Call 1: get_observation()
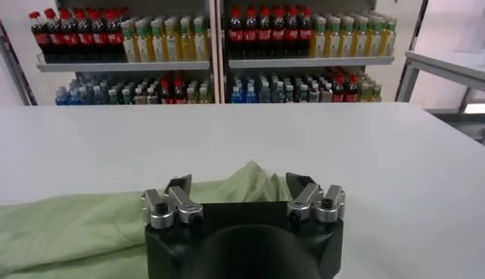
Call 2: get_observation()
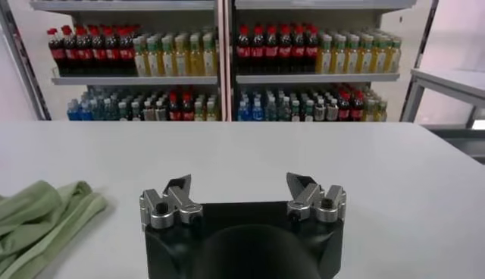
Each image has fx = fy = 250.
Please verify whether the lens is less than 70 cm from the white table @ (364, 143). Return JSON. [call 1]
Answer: {"estimate": true}
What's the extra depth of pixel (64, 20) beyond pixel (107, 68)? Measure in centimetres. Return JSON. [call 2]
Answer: {"estimate_cm": 33.6}
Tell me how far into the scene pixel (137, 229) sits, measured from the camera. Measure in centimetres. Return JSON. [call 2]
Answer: {"estimate_cm": 28.2}
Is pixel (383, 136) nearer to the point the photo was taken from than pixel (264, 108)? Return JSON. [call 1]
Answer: {"estimate": true}
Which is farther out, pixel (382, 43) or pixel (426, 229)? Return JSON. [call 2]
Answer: {"estimate": "pixel (382, 43)"}
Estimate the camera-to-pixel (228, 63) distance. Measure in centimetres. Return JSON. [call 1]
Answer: {"estimate_cm": 126.2}
